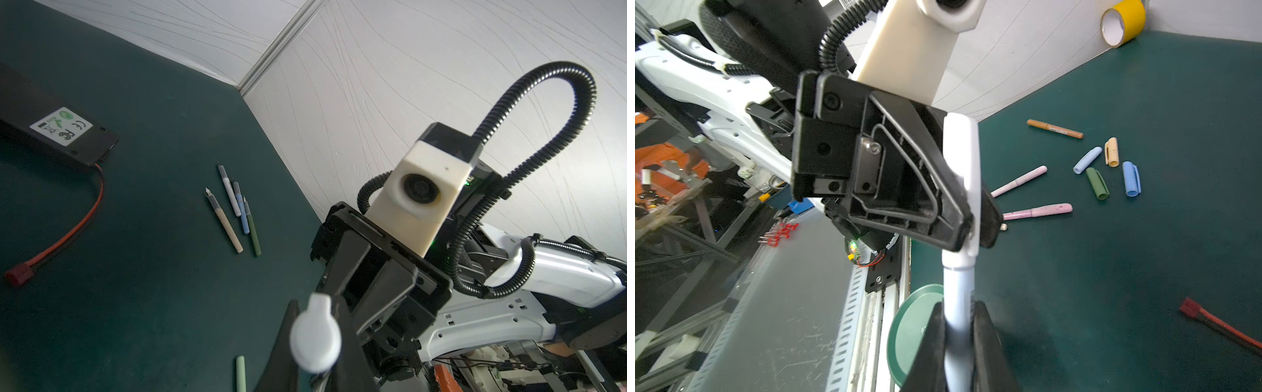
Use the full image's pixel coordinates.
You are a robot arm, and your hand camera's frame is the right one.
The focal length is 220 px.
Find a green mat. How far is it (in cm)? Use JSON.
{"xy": [1144, 270], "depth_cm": 24.7}
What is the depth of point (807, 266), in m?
0.54
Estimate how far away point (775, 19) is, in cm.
13.4
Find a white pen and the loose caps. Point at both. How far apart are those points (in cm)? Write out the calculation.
White pen: at (959, 294), depth ~ 7.8 cm
Loose caps: at (1097, 183), depth ~ 33.2 cm
Difference in the image plane ~ 21.1 cm
Depth difference = 33.2 - 7.8 = 25.4 cm
Distance = sqrt(difference in the image plane**2 + depth difference**2) = sqrt(21.1**2 + 25.4**2) = 33.0 cm
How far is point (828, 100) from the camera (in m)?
0.10
